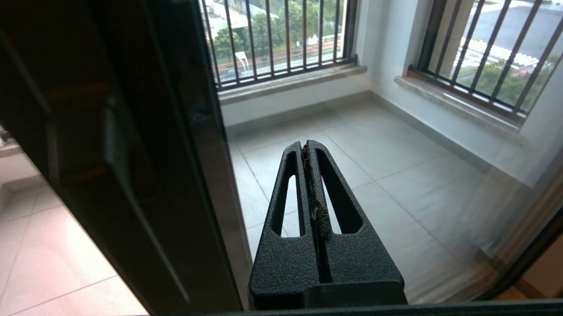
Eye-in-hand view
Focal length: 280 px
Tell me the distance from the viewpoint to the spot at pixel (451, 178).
1.51 m

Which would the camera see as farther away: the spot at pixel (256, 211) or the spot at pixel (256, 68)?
The spot at pixel (256, 68)

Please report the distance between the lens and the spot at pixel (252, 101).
1.91 m

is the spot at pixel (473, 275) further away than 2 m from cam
No

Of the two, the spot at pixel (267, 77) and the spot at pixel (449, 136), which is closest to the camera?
The spot at pixel (449, 136)

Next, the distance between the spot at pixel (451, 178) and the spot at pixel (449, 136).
0.28 m

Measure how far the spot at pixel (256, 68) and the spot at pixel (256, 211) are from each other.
0.97 m

